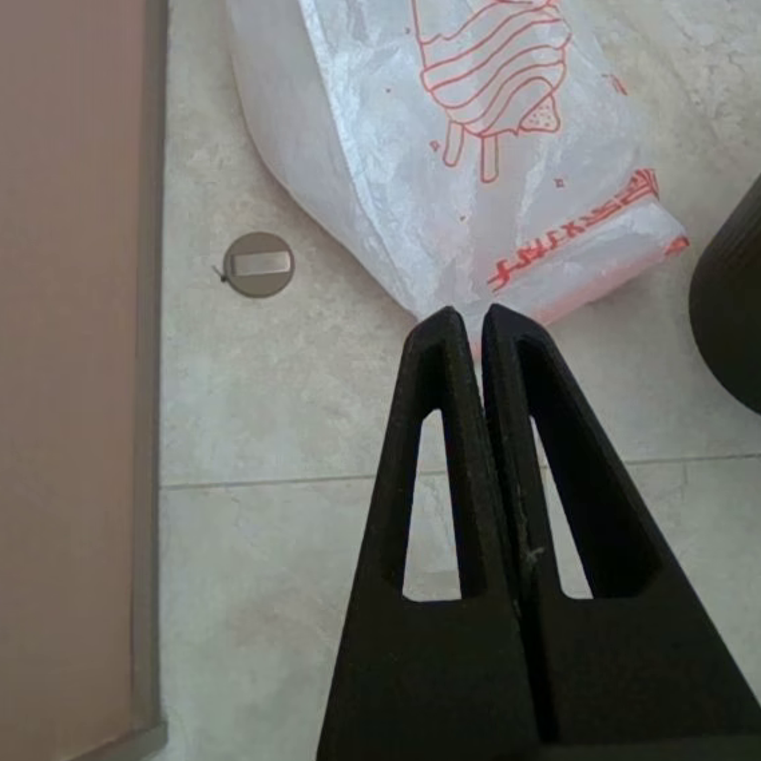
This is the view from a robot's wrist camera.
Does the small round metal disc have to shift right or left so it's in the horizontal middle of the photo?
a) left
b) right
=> b
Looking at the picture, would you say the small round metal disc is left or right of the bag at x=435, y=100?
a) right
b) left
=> b
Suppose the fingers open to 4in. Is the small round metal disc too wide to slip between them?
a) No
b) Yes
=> a
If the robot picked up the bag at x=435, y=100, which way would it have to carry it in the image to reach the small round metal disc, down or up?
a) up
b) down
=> b
